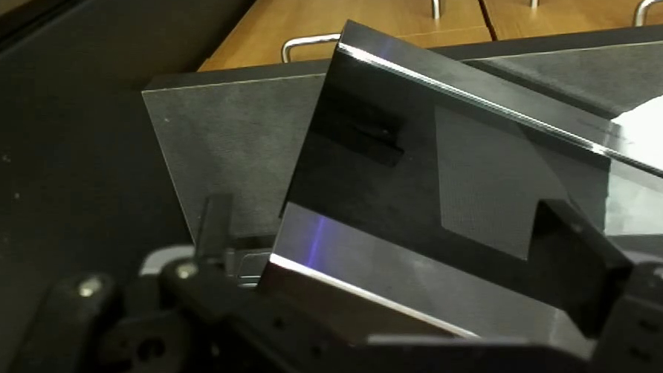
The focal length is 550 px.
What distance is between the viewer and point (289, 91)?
53.8cm

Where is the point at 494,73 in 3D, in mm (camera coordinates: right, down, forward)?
(143, -101, 491)

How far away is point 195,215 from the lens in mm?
649

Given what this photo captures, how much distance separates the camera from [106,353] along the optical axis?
100 millimetres

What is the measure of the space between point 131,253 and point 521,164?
37.2cm

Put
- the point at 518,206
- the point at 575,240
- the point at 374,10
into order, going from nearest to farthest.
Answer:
the point at 575,240
the point at 518,206
the point at 374,10

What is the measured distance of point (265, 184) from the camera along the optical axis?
60.9 cm

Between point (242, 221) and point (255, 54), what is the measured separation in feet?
0.75

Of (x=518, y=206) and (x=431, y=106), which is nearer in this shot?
(x=518, y=206)

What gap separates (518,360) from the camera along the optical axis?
0.10 metres

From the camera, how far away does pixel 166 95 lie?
1.824ft

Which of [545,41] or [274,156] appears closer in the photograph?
[545,41]

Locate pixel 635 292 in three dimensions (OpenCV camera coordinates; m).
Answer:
(0.060, 0.021, 0.114)

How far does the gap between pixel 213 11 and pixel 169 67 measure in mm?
194

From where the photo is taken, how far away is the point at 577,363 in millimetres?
98

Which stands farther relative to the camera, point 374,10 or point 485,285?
point 374,10

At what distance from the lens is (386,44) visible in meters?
0.44

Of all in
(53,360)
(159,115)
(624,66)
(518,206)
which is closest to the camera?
(53,360)

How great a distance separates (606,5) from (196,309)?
0.68m

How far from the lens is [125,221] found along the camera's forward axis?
0.53 metres

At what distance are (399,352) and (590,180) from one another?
342 mm

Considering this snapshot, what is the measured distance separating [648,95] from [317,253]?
38.7 centimetres

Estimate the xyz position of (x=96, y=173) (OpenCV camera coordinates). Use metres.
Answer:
(-0.213, -0.012, 0.479)
